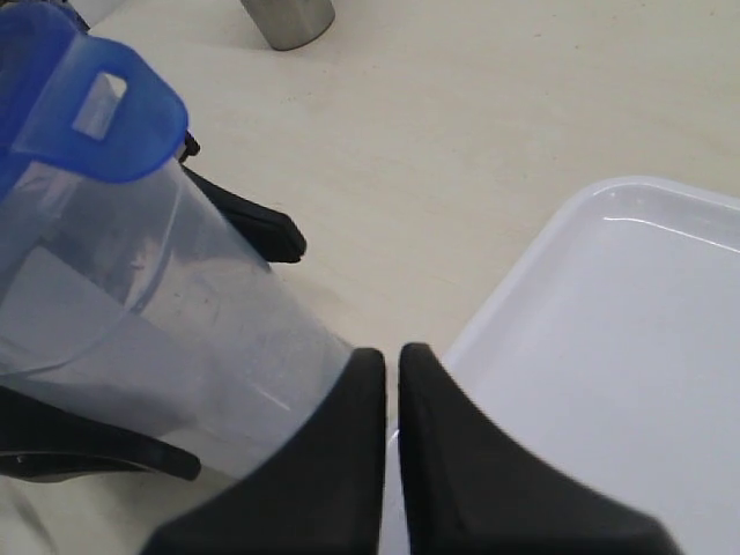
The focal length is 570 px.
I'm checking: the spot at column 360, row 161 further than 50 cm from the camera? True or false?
False
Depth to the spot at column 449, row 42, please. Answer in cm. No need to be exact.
40
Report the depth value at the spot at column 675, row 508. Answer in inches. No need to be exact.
7
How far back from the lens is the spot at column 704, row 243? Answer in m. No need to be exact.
0.24
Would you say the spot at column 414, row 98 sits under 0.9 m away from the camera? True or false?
True
